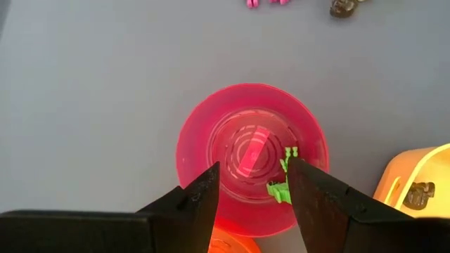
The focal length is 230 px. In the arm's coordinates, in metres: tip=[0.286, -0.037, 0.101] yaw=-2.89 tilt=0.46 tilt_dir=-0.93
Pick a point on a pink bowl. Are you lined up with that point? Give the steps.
Pink bowl: at (250, 158)
Spot straight below the gripper: (259, 157)
Error right in the picture: about -0.008 m
Error up in the picture: about -0.001 m
Picture right, in the arm's axes = (cos(yaw), sin(yaw)) = (cos(-2.89), sin(-2.89)) = (-0.969, -0.249)
Picture up, in the arm's axes = (-sin(yaw), cos(yaw)) = (0.249, -0.969)
Move = error right * picture right + error up * picture up = -0.008 * (-0.969, -0.249) + (-0.001) * (0.249, -0.969) = (0.008, 0.003) m
Target = tip + move = (0.286, -0.037) + (0.008, 0.003) = (0.294, -0.034) m
Length of the move = sqrt(0.008^2 + 0.003^2) = 0.009 m
Lined up (within 0.02 m)? 0.009 < 0.02, so yes
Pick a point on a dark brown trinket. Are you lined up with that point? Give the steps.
Dark brown trinket: at (420, 195)
Spot straight below the gripper: (259, 157)
Error right in the picture: about 0.125 m
Error up in the picture: about -0.029 m
Picture right, in the arm's axes = (cos(yaw), sin(yaw)) = (cos(-2.89), sin(-2.89)) = (-0.969, -0.249)
Picture up, in the arm's axes = (-sin(yaw), cos(yaw)) = (0.249, -0.969)
Move = error right * picture right + error up * picture up = 0.125 * (-0.969, -0.249) + (-0.029) * (0.249, -0.969) = (-0.128, -0.003) m
Target = tip + move = (0.286, -0.037) + (-0.128, -0.003) = (0.158, -0.040) m
Length of the move = sqrt((-0.128)^2 + (-0.003)^2) = 0.128 m
Lined up (within 0.02 m)? 0.128 >= 0.02, so no
